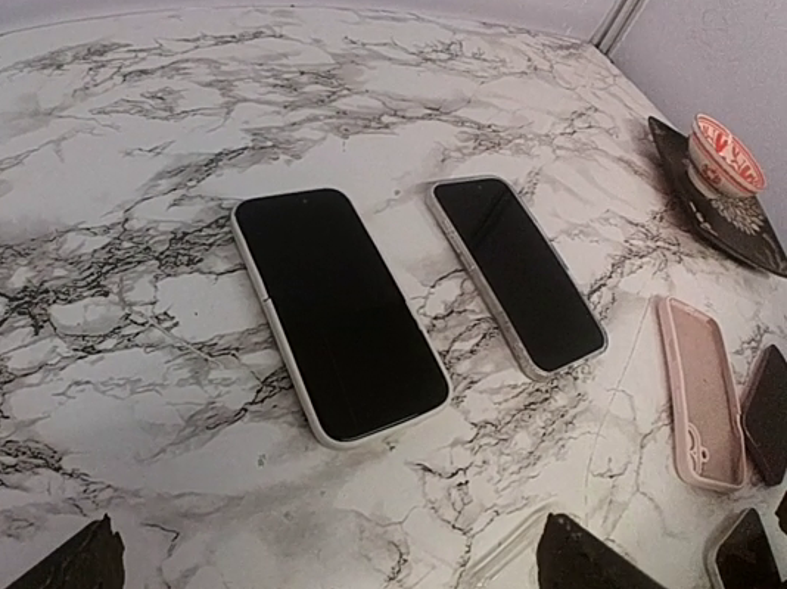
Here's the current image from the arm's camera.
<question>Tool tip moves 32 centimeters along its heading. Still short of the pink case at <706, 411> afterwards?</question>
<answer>no</answer>
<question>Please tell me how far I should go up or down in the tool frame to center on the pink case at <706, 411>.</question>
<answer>10.7 centimeters down</answer>
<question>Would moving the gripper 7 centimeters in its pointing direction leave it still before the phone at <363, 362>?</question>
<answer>yes</answer>
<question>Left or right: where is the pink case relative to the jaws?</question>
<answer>right</answer>
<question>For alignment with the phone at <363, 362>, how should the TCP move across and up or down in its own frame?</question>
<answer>1.7 centimeters to the right, 4.4 centimeters down</answer>
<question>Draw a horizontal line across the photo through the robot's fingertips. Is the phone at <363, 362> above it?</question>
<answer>yes</answer>
